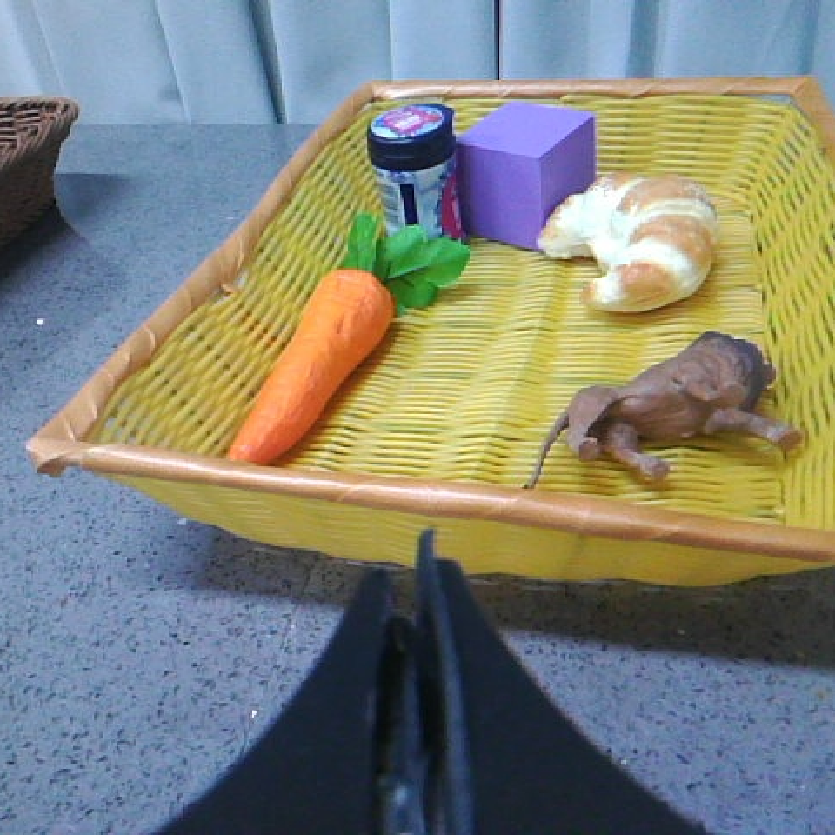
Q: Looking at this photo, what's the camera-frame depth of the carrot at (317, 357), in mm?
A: 381 millimetres
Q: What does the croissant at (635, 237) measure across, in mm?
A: 95 millimetres
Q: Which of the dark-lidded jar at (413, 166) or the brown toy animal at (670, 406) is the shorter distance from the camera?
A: The brown toy animal
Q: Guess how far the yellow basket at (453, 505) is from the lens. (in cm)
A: 24.9 centimetres
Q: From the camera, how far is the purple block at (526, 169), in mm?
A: 467 millimetres
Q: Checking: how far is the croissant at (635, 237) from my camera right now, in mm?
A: 432 millimetres
